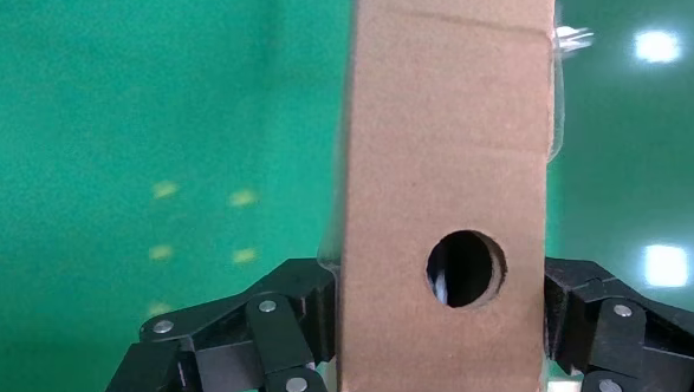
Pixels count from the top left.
<question>I'd like the distance from the camera to the spot at pixel column 324, row 162. In cm, please. Reply in plain English.</question>
<answer>I'd estimate 55.8 cm.</answer>
<question>Depth reading at the spot at pixel column 252, row 185, in cm? Reply in plain English.</question>
<answer>It's roughly 54.5 cm from the lens.</answer>
<question>What's the camera's distance to the spot at pixel column 205, row 292, in cm? Reply in plain English.</question>
<answer>The camera is 51.4 cm from the spot at pixel column 205, row 292.</answer>
<question>Camera distance of the spot at pixel column 222, row 26, in cm? Reply in plain English.</question>
<answer>58.6 cm or so.</answer>
<question>Let me know the depth of the spot at pixel column 18, row 100. In cm, please. Reply in plain English.</question>
<answer>The depth is 53.7 cm.</answer>
<question>Can you measure the spot at pixel column 324, row 162 to the spot at pixel column 252, row 185, in cm? Reply in plain English.</question>
<answer>About 7.8 cm.</answer>
<question>Quick check: how far is the spot at pixel column 95, row 0 from the spot at pixel column 58, row 85, in cm? Reply in plain English.</question>
<answer>10.0 cm</answer>
<question>What's the depth to the spot at pixel column 95, row 0, in cm? Reply in plain English.</question>
<answer>It's roughly 57.3 cm from the lens.</answer>
